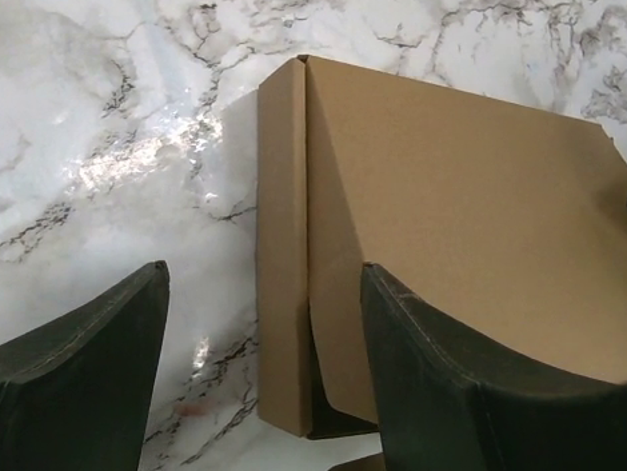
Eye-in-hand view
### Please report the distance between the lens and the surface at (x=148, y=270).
0.137 m

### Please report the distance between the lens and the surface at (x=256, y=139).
0.209 m

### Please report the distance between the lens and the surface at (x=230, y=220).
0.199 m

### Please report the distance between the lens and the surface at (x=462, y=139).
0.211 m

